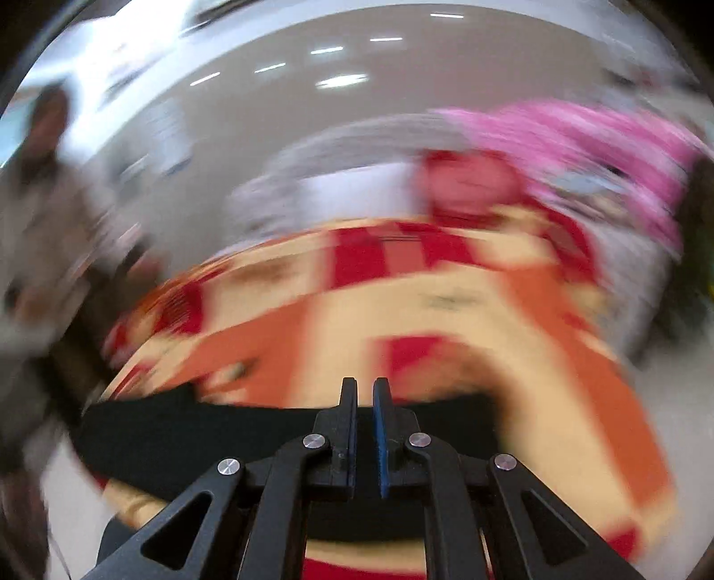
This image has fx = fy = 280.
Question: What depth does the camera see the spot at pixel 399,335 at? A rough figure will do.
Answer: about 32 cm

Question: Between the spot at pixel 475,436 and the spot at pixel 172,188, what's closest to the camera?
Answer: the spot at pixel 475,436

Question: How far away from the viewer does the spot at pixel 296,150 sit? A rough figure will do.
Answer: about 100 cm

Question: Which is nearest the camera out of the spot at pixel 241,286 and the spot at pixel 358,522?
Answer: the spot at pixel 358,522

Question: Straight-line distance, the spot at pixel 172,188 to the spot at pixel 296,150? A rough figure will do.
Answer: about 95 cm

Question: The spot at pixel 358,522 from the spot at pixel 241,286, distance? A rough figure will do.
Answer: about 44 cm

